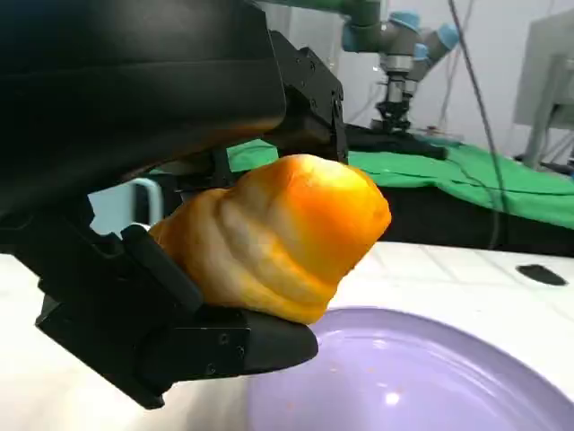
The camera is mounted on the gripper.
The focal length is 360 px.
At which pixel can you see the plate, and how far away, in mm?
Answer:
(421, 385), 243 millimetres
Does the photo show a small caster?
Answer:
No
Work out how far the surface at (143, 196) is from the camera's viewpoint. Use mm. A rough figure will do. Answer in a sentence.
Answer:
The surface at (143, 196) sits 368 millimetres from the camera.
